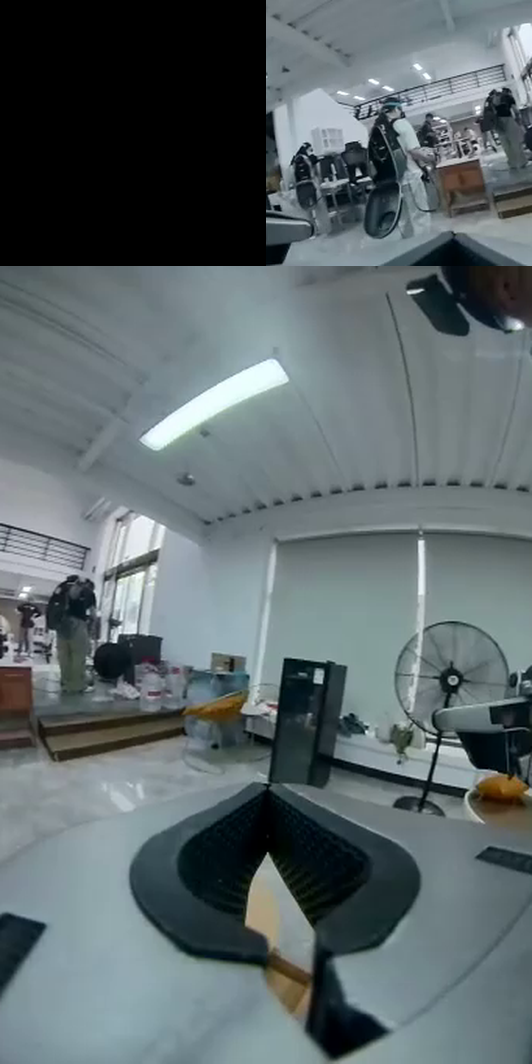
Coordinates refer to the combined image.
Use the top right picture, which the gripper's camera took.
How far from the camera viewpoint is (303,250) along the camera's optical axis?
2675mm

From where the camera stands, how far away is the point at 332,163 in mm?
3972

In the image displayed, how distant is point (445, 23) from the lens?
2.84m

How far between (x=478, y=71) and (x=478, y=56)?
662 millimetres

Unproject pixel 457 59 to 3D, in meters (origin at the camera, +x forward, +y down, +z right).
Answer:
(6.708, -2.791, 2.090)

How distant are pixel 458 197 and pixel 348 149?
234.5 cm

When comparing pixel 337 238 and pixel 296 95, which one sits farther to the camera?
pixel 296 95

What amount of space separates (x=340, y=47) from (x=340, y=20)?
0.73m

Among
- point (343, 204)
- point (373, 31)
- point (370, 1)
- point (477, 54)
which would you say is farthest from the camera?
point (477, 54)

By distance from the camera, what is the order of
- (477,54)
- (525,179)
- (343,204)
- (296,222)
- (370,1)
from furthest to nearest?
(477,54)
(343,204)
(525,179)
(370,1)
(296,222)

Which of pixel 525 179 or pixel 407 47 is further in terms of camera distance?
pixel 407 47

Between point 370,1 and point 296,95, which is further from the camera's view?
point 296,95

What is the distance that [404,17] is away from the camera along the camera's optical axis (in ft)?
8.64

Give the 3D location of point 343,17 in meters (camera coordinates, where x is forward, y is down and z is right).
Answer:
(2.447, -1.536, -0.814)

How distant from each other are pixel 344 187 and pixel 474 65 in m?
5.86

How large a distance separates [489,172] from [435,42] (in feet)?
9.18

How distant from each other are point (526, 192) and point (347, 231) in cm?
294.1

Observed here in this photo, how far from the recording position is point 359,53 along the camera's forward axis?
3445mm

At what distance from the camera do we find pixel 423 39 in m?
3.01

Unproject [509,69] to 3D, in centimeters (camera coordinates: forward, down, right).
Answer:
(610.9, -238.9, 395.6)

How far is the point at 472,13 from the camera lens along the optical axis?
8.716ft

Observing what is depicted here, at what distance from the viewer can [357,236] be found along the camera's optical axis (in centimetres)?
288.2

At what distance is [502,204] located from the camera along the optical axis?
2.23 m
